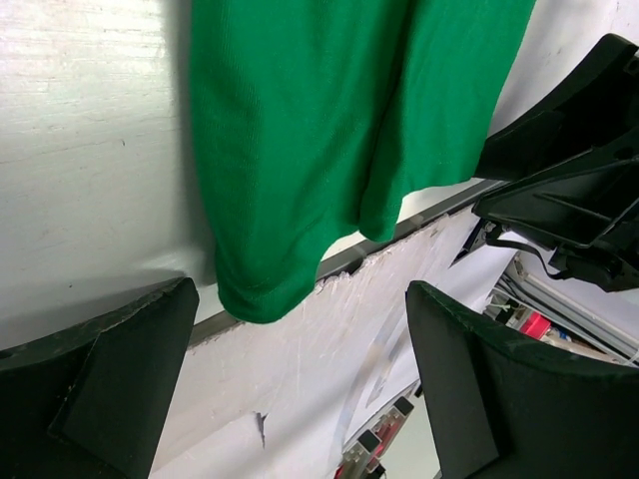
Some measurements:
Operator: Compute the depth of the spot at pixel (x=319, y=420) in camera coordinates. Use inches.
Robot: 17.6
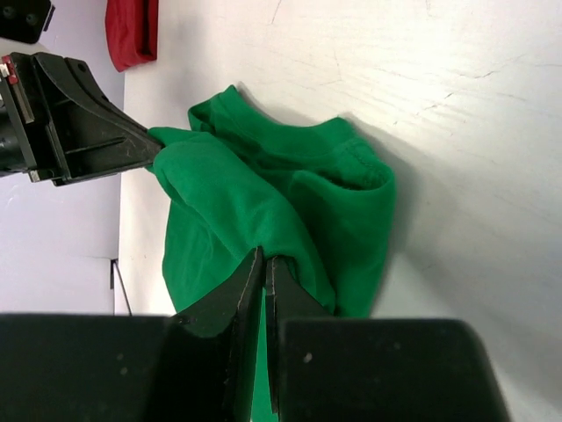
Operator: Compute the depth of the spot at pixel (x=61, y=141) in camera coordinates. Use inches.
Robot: 10.7
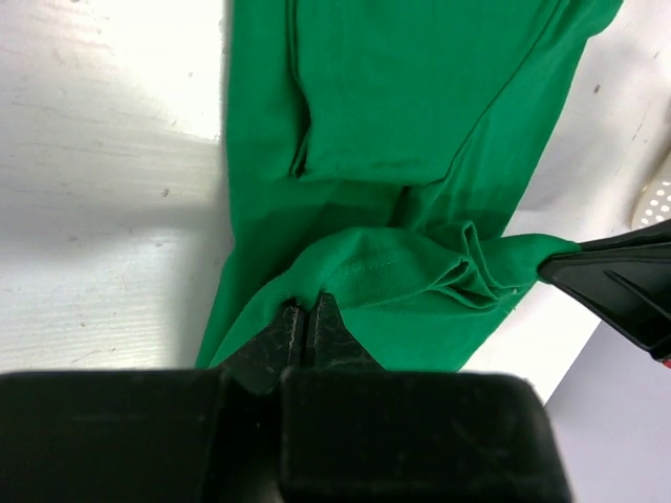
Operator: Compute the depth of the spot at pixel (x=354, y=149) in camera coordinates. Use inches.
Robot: 6.7
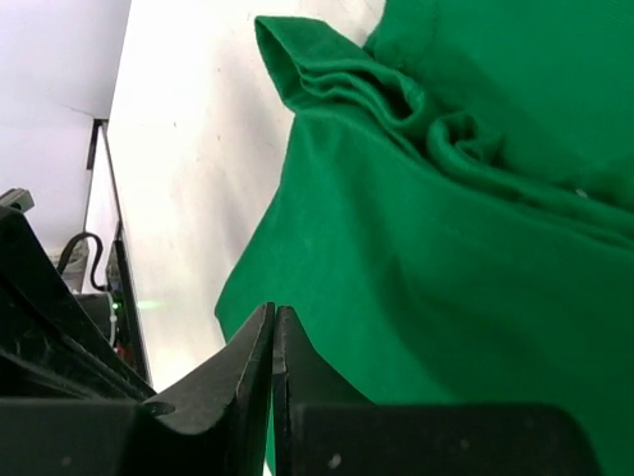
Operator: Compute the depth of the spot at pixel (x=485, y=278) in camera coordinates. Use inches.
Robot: 5.2
